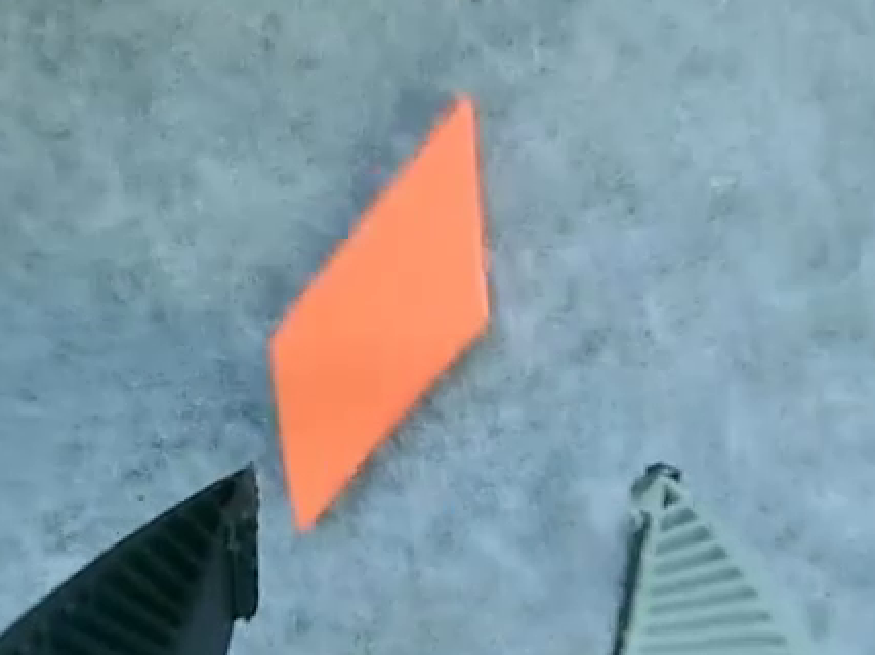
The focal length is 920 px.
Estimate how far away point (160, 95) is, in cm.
15.1
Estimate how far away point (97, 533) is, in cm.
17.1
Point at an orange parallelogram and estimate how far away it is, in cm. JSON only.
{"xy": [382, 314], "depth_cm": 14.6}
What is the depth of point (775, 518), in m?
0.154
